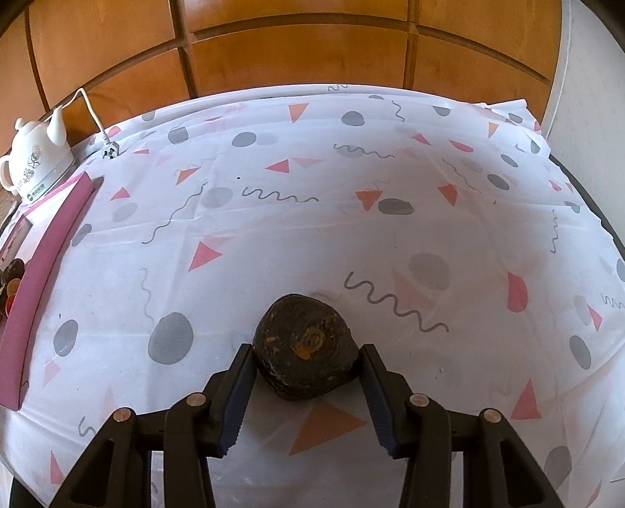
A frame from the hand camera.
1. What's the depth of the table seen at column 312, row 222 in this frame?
Approximately 0.192 m
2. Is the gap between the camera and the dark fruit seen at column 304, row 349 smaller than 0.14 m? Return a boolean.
True
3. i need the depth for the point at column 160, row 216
Approximately 0.203 m
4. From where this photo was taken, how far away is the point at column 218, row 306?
Approximately 0.144 m
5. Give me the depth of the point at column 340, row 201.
Approximately 0.209 m
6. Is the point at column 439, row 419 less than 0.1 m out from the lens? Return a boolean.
True
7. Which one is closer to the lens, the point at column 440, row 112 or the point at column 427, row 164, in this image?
The point at column 427, row 164
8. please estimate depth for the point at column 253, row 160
Approximately 0.261 m
